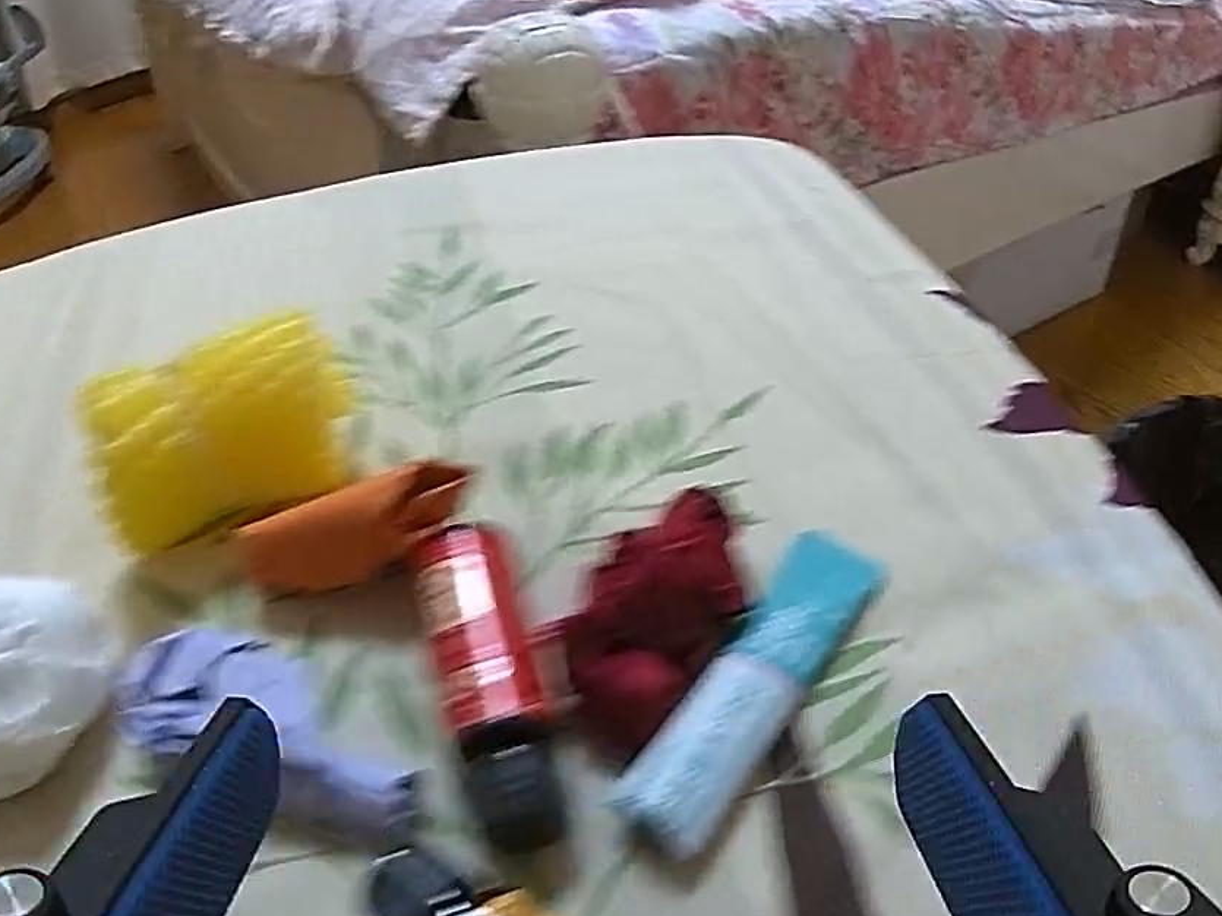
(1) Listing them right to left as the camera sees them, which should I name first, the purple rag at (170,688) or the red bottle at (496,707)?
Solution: the red bottle
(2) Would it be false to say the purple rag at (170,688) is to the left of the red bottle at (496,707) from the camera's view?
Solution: no
